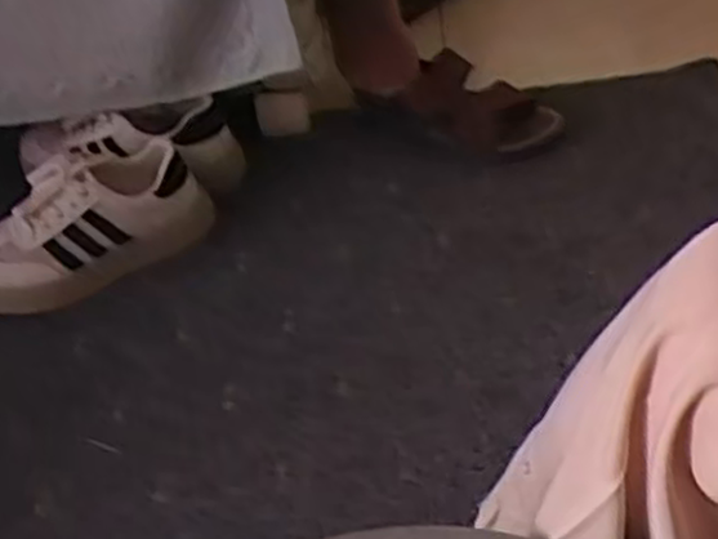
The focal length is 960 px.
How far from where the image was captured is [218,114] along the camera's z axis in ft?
3.461

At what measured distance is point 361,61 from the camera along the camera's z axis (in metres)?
1.077

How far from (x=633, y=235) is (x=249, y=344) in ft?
1.282

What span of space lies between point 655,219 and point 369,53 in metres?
0.364

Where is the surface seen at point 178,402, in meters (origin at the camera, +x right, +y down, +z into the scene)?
(-0.163, 0.121, 0.875)

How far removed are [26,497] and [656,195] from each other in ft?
2.189

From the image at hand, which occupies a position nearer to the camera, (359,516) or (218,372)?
(359,516)

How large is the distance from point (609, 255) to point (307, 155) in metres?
0.359

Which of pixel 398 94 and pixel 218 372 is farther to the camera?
pixel 398 94

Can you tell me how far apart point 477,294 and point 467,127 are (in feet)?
0.706

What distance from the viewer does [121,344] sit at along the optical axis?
0.927 m

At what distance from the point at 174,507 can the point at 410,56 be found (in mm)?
576

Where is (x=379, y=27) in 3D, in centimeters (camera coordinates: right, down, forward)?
(2.3, -27.0, 107.1)

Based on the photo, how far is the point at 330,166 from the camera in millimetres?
1061

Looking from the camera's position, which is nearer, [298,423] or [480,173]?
[298,423]

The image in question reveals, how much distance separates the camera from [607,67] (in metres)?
2.073

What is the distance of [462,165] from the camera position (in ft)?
3.372

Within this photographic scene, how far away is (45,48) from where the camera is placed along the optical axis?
0.944 metres

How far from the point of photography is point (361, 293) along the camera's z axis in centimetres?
94.3

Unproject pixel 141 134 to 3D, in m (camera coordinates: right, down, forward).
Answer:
(-0.232, -0.144, 1.031)

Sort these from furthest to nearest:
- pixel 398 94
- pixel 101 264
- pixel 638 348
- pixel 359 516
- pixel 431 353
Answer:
pixel 398 94 → pixel 101 264 → pixel 431 353 → pixel 359 516 → pixel 638 348

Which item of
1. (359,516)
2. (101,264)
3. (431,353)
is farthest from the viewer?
(101,264)

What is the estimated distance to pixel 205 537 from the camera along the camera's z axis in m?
0.762
